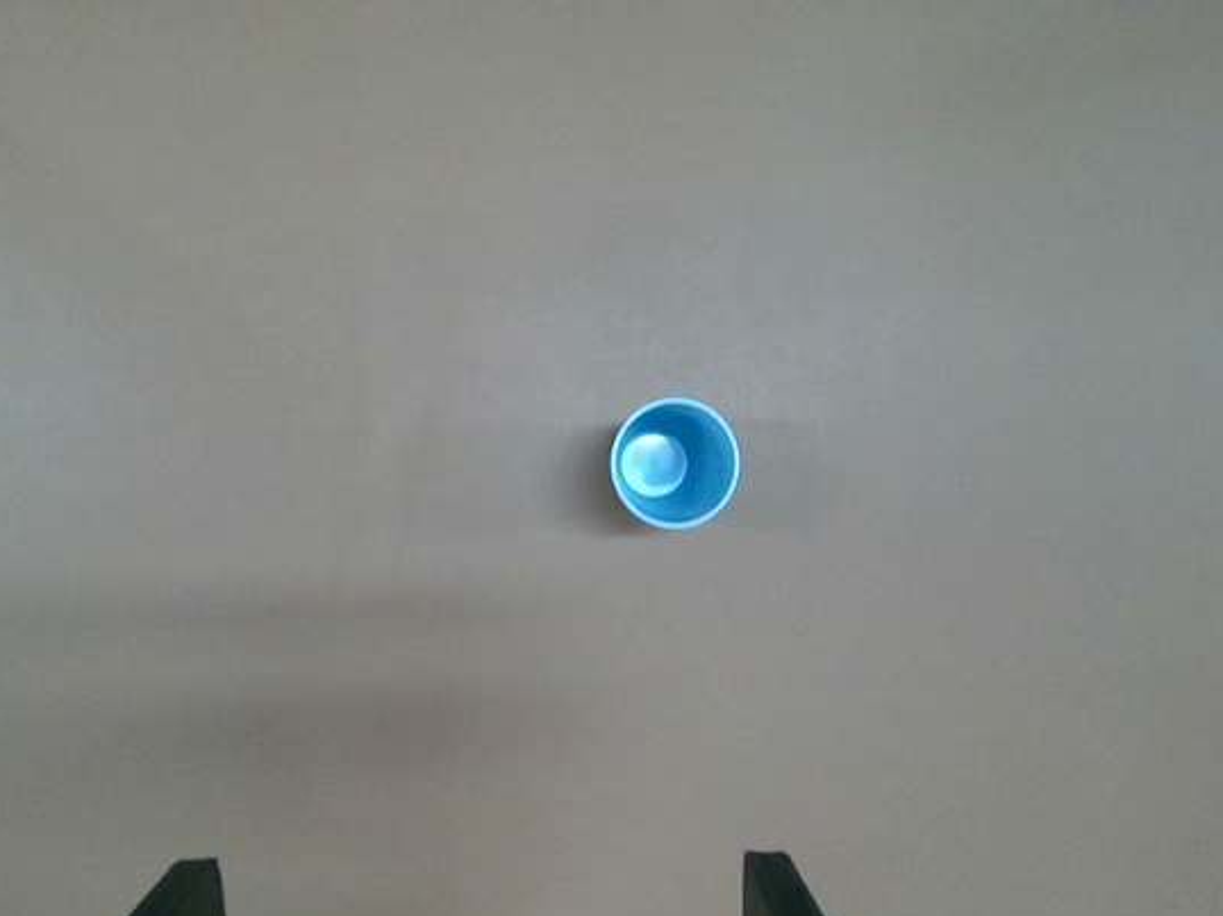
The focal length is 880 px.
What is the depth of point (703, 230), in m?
0.62
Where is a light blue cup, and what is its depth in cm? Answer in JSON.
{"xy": [676, 453], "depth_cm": 62.6}
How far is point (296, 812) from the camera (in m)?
0.66
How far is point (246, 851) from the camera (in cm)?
66.3
